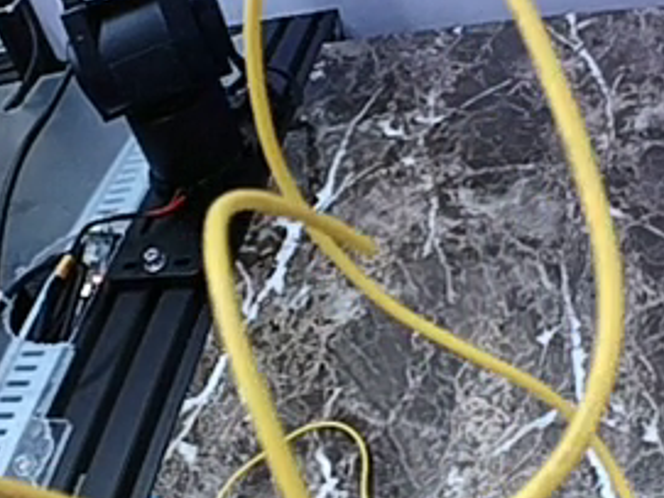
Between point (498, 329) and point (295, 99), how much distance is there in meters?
0.27

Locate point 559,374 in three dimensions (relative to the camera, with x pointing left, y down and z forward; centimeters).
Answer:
(-9.9, 5.4, 35.3)

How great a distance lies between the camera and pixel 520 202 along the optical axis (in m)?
0.44

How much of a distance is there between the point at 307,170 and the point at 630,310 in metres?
0.23

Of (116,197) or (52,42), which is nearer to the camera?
(116,197)

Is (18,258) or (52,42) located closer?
(18,258)

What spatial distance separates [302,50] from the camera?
0.64m

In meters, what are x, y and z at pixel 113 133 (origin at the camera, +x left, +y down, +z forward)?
(0.165, -0.087, 0.620)

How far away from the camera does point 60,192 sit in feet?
1.90

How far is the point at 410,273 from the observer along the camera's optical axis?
424 mm

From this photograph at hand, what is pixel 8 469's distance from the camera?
1.292ft

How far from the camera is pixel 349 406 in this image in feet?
1.22

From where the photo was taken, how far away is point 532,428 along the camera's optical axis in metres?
0.34

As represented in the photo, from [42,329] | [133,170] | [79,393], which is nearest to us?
[79,393]

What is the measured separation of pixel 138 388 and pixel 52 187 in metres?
0.23

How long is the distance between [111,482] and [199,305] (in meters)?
0.11

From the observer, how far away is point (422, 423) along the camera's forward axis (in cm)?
35.4

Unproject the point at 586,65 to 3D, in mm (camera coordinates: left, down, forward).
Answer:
(-166, -121, 524)

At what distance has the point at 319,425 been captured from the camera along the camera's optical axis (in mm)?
362

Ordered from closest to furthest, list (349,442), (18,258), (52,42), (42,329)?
(349,442), (42,329), (18,258), (52,42)

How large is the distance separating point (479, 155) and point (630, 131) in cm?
9.1

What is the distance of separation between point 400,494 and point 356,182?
0.22 meters
